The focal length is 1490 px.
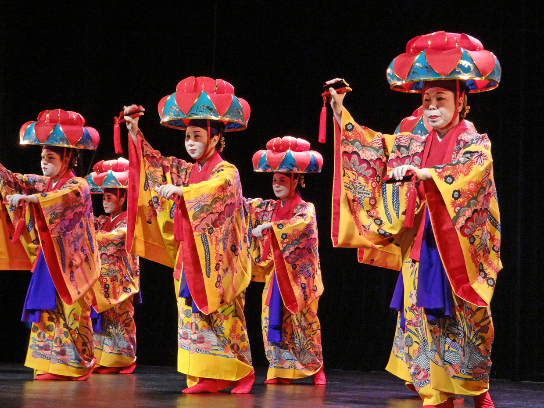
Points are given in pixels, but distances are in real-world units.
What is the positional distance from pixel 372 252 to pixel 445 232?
1173 mm

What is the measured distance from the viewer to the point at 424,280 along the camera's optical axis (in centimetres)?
636

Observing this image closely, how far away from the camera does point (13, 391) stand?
25.6 feet

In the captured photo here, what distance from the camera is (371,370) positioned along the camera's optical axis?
12411 millimetres

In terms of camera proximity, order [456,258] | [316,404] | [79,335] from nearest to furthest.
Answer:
[456,258]
[316,404]
[79,335]

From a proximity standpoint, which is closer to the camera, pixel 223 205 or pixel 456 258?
pixel 456 258

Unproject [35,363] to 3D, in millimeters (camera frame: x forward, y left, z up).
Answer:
(9117, 1448, -980)

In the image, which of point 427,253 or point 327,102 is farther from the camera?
point 327,102

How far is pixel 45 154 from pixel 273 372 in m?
2.12

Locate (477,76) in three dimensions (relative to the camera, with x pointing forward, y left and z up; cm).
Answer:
(656, -90, 56)

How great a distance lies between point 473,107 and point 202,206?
458 cm

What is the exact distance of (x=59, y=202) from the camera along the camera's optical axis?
9082mm

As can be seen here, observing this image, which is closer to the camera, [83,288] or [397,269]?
[397,269]

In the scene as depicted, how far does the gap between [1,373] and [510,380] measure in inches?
148

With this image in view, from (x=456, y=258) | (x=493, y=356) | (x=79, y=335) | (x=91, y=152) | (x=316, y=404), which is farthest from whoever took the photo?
(x=91, y=152)

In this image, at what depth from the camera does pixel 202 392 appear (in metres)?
7.94

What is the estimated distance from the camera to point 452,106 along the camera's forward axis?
22.0 ft

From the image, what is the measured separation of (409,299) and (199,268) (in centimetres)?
132

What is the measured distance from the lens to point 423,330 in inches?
259

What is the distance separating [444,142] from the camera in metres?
6.69

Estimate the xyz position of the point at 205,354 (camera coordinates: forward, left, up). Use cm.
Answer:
(784, 35, -79)

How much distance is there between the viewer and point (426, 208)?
6.48 metres

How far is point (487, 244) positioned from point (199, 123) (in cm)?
230
